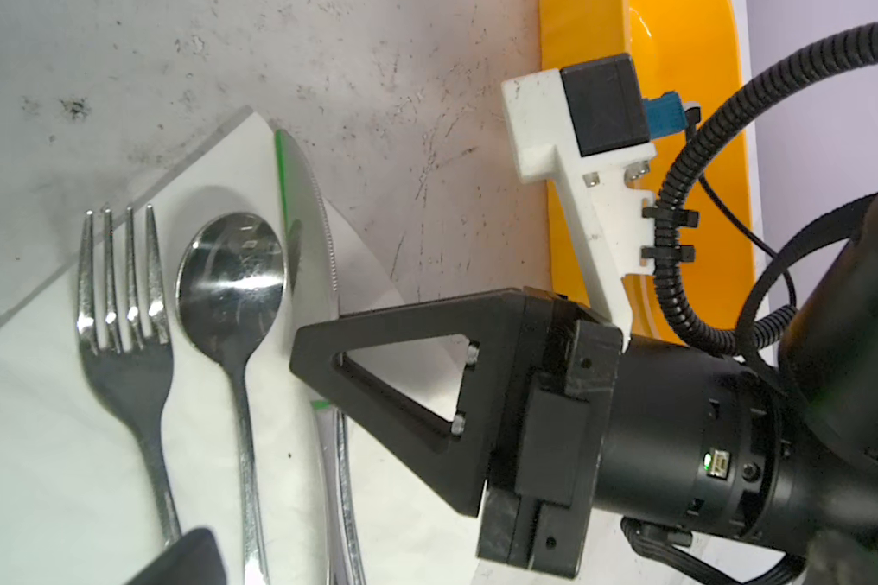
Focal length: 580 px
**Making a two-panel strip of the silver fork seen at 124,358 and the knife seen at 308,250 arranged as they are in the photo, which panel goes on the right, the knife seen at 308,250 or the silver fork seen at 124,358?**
The knife.

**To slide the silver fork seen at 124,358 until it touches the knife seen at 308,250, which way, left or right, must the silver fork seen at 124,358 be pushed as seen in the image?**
Right.

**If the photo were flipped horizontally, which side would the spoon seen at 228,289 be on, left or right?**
Right.

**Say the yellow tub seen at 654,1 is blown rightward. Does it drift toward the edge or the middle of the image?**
The edge.

